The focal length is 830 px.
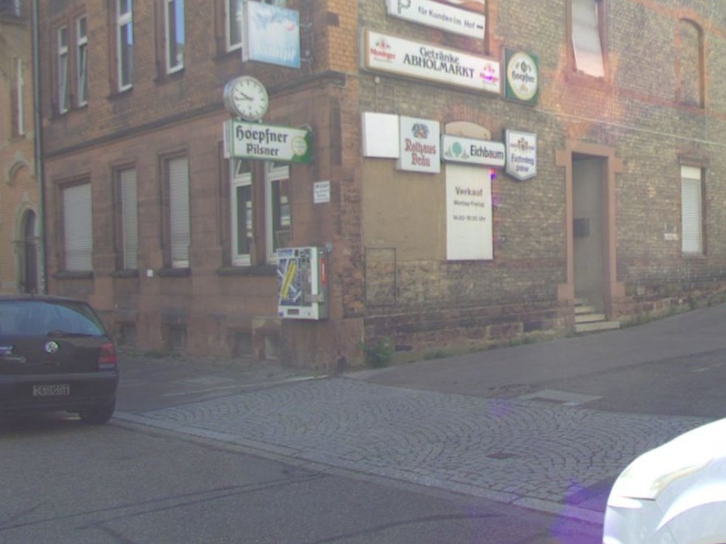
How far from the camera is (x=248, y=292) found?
14020 millimetres

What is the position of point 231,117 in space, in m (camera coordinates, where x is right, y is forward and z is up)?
(-2.14, 14.31, 2.49)

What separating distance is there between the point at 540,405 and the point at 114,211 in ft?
38.4

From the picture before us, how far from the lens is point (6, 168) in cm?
2276

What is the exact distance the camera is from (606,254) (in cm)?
1639

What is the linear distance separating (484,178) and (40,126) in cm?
1204

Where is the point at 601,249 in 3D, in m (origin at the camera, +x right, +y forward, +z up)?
(4.89, 16.59, 0.46)

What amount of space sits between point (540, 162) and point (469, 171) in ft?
6.37

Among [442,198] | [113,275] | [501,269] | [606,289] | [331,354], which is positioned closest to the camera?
[331,354]

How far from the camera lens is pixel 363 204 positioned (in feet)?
41.1

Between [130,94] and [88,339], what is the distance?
30.2ft

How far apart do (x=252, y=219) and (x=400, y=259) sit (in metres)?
4.33

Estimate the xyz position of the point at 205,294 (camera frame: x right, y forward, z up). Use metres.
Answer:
(-2.68, 15.14, -0.38)

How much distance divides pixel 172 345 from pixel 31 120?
8.27 m

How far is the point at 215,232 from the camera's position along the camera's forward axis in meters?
14.9

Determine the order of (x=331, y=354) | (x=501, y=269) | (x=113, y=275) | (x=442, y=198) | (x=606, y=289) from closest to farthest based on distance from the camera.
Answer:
1. (x=331, y=354)
2. (x=442, y=198)
3. (x=501, y=269)
4. (x=606, y=289)
5. (x=113, y=275)

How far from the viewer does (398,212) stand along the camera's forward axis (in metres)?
12.9

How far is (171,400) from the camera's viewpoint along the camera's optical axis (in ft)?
37.3

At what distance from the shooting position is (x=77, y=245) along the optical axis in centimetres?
2002

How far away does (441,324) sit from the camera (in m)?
13.4

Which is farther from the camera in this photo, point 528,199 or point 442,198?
point 528,199

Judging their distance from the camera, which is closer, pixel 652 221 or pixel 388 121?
pixel 388 121

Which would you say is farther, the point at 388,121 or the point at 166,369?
the point at 166,369
